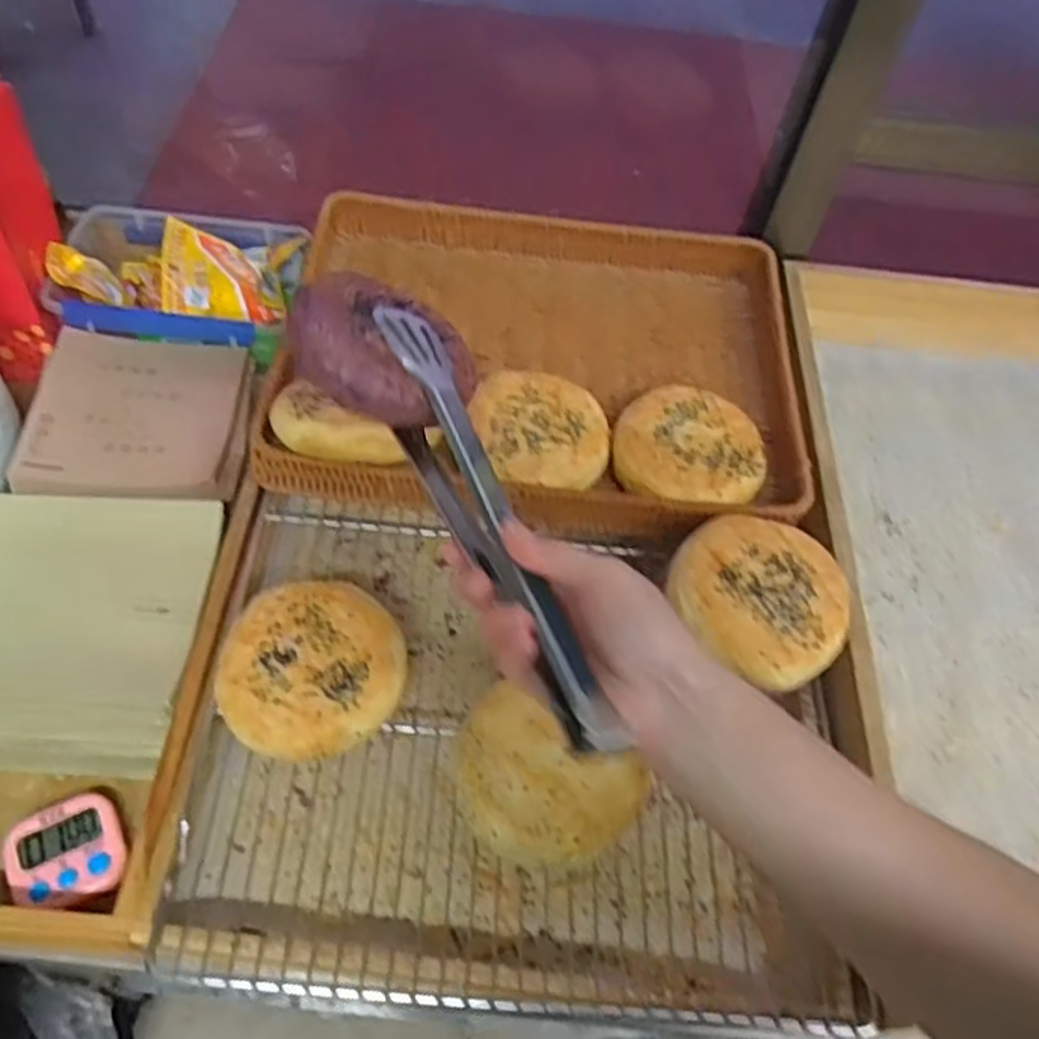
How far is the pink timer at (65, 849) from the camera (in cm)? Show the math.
Endpoints: (2, 849), (128, 849)
Actual size ≈ 7.6 cm
Size in the image = 128 - 2 = 126 px
Focal length ≈ 850 px
Depth = focal length · actual size / size in the image = 850 · 7.6 / 126 = 51.3 cm
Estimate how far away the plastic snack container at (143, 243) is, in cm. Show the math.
Endpoints: (70, 231), (299, 281)
Actual size ≈ 20.5 cm
Size in the image = √((299 - 70)² + (281 - 231)²) = 234 px
Depth = focal length · actual size / size in the image = 850 · 20.5 / 234 = 74.5 cm
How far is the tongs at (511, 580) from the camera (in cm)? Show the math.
Endpoints: (393, 304), (604, 752)
Actual size ≈ 25.3 cm
Size in the image = √((604 - 393)² + (752 - 304)²) = 495 px
Depth = focal length · actual size / size in the image = 850 · 25.3 / 495 = 43.4 cm
